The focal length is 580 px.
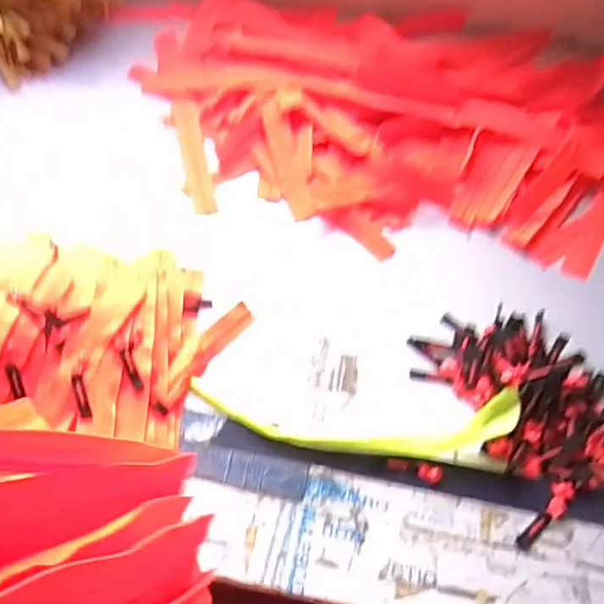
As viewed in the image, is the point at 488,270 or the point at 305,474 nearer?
the point at 305,474

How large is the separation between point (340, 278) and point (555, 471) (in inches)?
12.47

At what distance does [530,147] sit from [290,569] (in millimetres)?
625

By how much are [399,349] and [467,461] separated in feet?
0.474

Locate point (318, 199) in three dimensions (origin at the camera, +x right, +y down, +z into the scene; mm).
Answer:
(13, -119, 780)

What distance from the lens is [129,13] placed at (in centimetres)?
95.1

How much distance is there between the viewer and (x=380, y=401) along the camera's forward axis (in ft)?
2.048

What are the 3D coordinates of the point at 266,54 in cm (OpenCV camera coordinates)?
(-6.0, -33.1, 89.0)

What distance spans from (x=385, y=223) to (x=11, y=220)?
46.2 centimetres

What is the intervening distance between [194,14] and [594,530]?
885mm

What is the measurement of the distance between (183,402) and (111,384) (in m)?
0.079

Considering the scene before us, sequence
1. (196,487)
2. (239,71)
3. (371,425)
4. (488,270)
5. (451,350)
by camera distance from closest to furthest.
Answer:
1. (196,487)
2. (371,425)
3. (451,350)
4. (488,270)
5. (239,71)

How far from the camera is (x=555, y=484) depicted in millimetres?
588

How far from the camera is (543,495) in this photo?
22.88 inches

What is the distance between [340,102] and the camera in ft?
2.760

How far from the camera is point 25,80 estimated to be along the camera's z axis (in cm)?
85.5

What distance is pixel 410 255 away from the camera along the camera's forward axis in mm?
758

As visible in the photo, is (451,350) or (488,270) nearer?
(451,350)

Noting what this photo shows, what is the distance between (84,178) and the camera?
0.768m

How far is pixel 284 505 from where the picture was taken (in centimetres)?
54.0

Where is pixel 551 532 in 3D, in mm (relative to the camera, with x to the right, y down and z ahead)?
(241, 229, 567)

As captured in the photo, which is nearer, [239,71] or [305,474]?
[305,474]

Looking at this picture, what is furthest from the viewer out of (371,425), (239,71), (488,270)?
(239,71)
